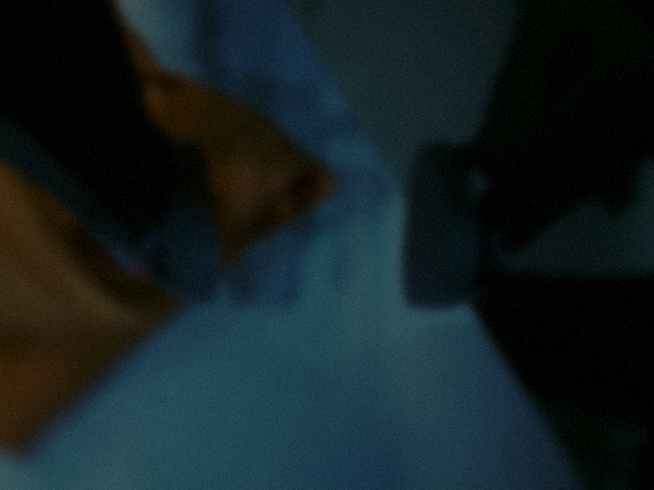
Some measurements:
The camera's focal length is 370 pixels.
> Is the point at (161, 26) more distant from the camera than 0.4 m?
no
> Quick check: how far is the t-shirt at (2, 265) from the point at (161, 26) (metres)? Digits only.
0.138
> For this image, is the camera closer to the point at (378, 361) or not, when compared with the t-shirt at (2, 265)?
no
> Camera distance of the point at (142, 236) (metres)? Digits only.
0.078
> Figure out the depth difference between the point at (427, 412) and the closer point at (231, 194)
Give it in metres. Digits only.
0.083
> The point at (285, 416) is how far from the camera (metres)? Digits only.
0.212
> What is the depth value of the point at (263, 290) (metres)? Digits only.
0.211
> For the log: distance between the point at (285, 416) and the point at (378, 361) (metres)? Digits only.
0.071
